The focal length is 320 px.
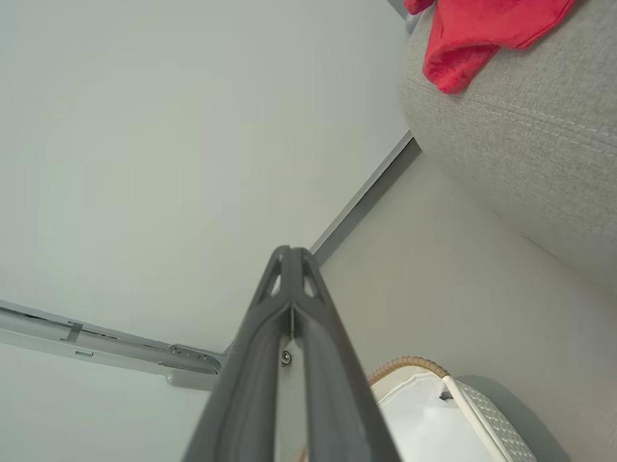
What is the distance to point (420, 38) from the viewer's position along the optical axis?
319 millimetres

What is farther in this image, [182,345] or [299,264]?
[182,345]

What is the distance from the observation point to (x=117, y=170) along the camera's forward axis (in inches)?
22.48

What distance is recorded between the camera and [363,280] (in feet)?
2.38

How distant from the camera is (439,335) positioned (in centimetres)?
53.6

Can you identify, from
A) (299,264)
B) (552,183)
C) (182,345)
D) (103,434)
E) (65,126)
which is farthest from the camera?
(182,345)

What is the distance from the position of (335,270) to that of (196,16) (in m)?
0.61

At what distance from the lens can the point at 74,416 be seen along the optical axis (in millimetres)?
563

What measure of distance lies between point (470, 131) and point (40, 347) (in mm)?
845

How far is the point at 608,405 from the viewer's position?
0.35 m

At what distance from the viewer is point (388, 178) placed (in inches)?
31.50

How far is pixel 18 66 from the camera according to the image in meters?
0.43

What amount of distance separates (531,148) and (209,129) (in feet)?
1.69

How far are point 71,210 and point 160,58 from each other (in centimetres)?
34.9

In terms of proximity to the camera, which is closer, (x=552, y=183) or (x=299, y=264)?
(x=299, y=264)

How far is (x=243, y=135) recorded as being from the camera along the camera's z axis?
60.3cm

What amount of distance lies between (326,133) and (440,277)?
1.149 feet

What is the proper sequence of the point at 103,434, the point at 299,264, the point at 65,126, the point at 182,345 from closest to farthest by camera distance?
the point at 299,264
the point at 65,126
the point at 103,434
the point at 182,345

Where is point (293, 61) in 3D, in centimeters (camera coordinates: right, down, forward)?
(-2.7, -30.2, 55.6)

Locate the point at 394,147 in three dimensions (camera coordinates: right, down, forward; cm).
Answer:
(18.6, -18.1, 70.2)

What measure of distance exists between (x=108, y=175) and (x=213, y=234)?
0.796 ft

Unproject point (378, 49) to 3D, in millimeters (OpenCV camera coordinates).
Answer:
(127, -333, 581)
